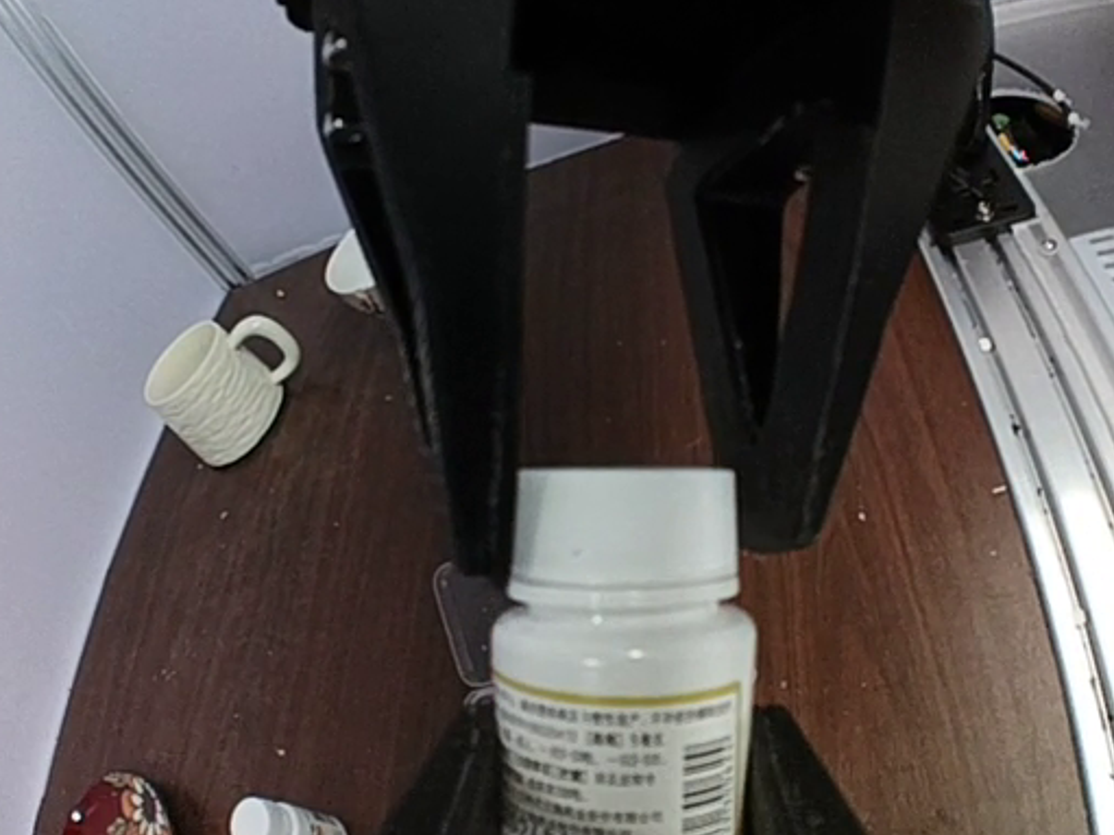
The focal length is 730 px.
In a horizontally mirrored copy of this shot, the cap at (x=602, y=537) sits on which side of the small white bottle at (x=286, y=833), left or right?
left
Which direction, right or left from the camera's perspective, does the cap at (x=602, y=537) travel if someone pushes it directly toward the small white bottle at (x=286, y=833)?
left
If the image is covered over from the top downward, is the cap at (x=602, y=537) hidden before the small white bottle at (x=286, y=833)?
yes
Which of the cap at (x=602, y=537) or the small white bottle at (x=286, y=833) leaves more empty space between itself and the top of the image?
the small white bottle
